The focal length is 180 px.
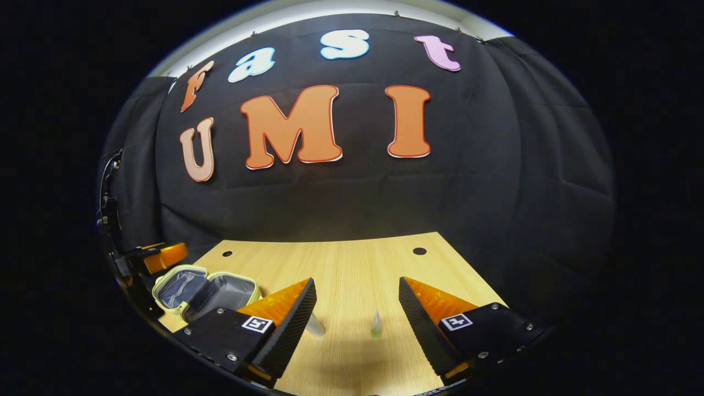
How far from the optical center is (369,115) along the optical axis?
511mm

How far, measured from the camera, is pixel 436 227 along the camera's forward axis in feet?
2.249

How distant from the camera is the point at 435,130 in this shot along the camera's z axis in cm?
52.8

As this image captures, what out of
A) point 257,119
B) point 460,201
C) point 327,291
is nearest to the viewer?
point 327,291

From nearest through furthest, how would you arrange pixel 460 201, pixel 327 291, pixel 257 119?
1. pixel 327 291
2. pixel 257 119
3. pixel 460 201

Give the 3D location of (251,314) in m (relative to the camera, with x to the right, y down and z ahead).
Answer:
(-0.064, 0.080, 0.076)

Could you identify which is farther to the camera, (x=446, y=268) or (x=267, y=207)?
(x=267, y=207)

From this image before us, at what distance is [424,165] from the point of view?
0.581 metres

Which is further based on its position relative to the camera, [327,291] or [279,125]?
[279,125]

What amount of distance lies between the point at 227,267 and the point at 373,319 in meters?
0.576

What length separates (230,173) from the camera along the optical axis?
0.572m

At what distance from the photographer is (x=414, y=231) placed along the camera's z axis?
0.692m

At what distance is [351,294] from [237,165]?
2.112ft

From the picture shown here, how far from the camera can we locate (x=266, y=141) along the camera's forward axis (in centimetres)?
53.0

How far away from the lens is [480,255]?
0.613 metres

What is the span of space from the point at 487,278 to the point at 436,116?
0.834m

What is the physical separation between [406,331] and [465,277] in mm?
262

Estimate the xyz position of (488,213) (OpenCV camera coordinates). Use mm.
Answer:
(561, 47, 571)

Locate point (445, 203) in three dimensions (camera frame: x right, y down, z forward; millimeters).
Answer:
(373, 4, 640)

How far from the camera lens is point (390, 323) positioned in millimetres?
305

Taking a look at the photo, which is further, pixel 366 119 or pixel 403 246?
pixel 403 246

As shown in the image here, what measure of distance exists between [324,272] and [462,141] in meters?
0.725

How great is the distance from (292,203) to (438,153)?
0.574 metres
